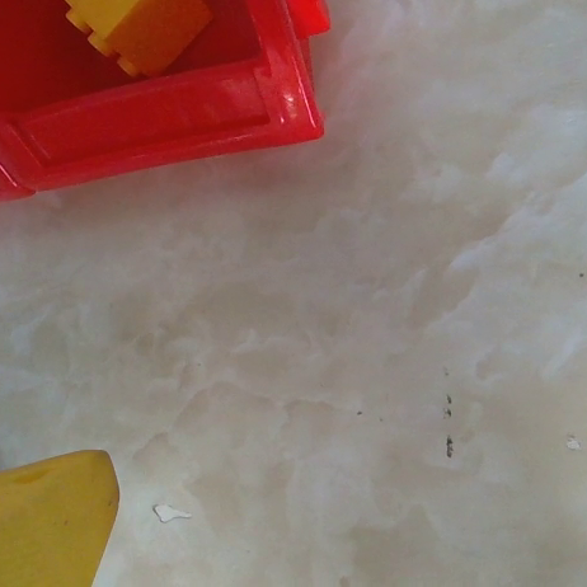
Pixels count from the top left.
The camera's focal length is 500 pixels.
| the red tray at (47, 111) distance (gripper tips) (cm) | 16.5 |
